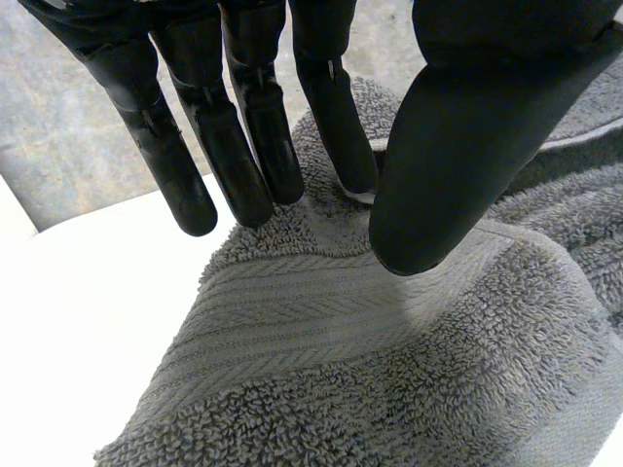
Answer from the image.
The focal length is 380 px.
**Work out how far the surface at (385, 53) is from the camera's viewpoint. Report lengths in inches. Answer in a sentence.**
The surface at (385, 53) sits 24.5 inches from the camera.

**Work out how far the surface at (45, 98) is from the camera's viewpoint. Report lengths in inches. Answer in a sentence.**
The surface at (45, 98) sits 22.4 inches from the camera.

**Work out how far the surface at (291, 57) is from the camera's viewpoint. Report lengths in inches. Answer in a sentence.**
The surface at (291, 57) sits 23.8 inches from the camera.

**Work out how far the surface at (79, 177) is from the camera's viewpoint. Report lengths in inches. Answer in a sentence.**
The surface at (79, 177) sits 24.5 inches from the camera.

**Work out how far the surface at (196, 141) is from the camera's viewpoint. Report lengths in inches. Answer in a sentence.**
The surface at (196, 141) sits 24.8 inches from the camera.

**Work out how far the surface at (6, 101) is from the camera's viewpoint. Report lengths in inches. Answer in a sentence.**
The surface at (6, 101) sits 22.2 inches from the camera.

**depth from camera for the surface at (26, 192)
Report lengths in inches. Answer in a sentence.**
Relative to the camera, the surface at (26, 192) sits at a depth of 24.3 inches.

